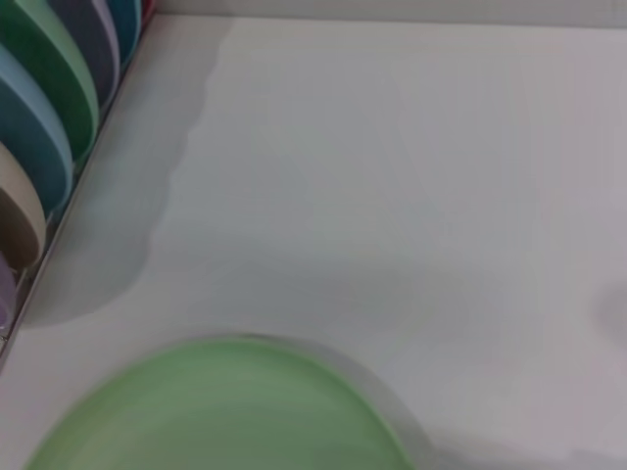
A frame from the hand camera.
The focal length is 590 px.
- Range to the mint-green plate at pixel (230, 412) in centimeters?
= 28
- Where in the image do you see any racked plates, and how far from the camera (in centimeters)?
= (39, 109), 30 cm
